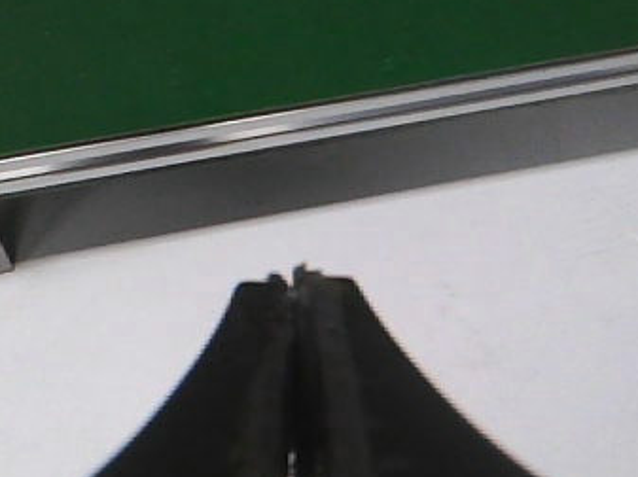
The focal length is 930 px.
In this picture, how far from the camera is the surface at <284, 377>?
9.9 centimeters
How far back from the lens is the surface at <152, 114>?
33.0 centimeters
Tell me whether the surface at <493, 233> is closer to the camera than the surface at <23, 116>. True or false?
False
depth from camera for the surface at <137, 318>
36.6 centimeters
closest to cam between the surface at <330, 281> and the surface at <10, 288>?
The surface at <330, 281>
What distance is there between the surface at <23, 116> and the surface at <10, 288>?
7.8 centimeters
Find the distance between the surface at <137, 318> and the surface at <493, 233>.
14.9 centimeters
